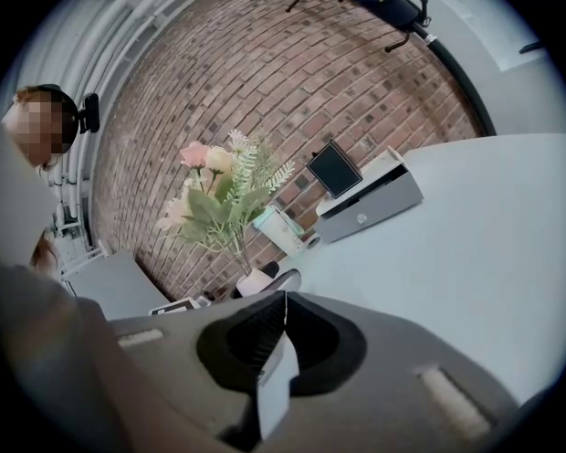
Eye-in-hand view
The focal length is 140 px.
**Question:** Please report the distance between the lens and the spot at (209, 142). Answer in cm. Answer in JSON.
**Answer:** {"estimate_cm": 47.8}

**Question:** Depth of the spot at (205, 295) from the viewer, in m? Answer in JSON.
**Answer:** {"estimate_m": 0.154}

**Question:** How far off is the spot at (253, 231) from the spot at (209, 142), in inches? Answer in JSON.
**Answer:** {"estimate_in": 16.6}

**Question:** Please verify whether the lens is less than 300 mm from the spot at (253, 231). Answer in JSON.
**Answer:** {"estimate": false}

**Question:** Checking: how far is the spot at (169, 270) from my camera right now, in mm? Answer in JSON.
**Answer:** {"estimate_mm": 740}

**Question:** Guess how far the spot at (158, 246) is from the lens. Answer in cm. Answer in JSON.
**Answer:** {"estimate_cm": 69.1}

